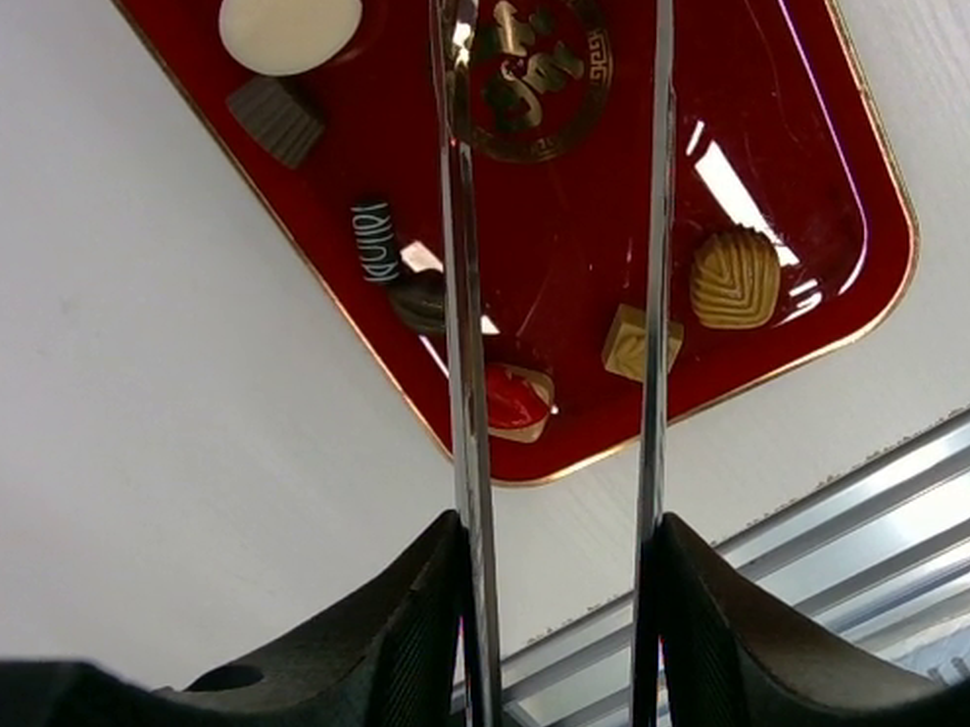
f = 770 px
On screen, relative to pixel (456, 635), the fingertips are higher.
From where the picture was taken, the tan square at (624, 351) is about 253 mm away.
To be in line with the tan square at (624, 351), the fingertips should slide 20 mm right.
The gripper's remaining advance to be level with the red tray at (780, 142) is 135 mm.
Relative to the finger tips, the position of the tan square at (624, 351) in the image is higher.
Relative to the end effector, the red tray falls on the right.
